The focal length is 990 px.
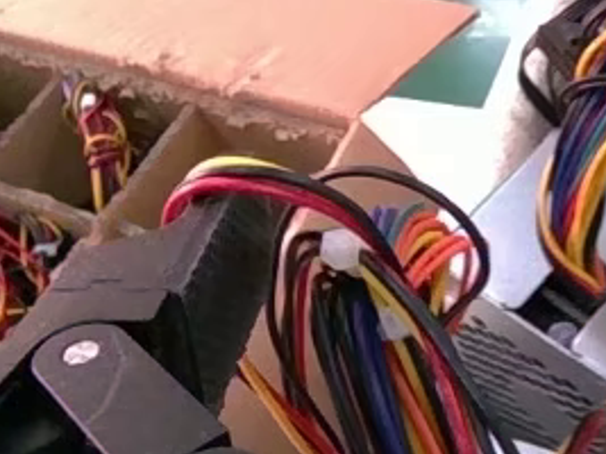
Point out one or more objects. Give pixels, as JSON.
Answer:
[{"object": "wires", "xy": [386, 436]}]

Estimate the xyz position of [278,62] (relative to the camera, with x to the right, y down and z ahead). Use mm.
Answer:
(-11, -85, 516)

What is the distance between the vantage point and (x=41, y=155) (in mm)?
568

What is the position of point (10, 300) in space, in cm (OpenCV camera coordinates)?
(-12.7, 3.1, 48.8)

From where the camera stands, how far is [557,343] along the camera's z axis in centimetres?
28.2

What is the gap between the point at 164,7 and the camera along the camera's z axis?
583 mm

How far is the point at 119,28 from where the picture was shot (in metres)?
0.568

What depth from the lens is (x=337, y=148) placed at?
478 mm

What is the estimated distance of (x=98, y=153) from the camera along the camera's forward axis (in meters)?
0.509

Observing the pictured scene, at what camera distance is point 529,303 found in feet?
0.958

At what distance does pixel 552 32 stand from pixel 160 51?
23.1 cm

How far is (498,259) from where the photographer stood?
294 mm
